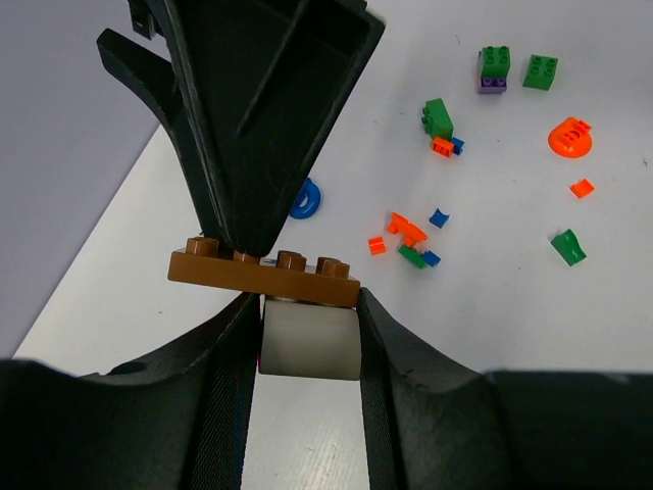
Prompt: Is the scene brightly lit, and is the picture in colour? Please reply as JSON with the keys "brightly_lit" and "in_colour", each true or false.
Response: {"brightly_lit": true, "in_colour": true}

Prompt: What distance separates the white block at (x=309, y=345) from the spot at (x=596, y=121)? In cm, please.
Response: 51.0 cm

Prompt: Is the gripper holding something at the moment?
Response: Yes, it is.

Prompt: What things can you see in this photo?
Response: Black gripper parts, toy bricks, a blue ring, an orange round piece and a white surface

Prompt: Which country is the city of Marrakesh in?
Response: Marrakesh is in Morocco.

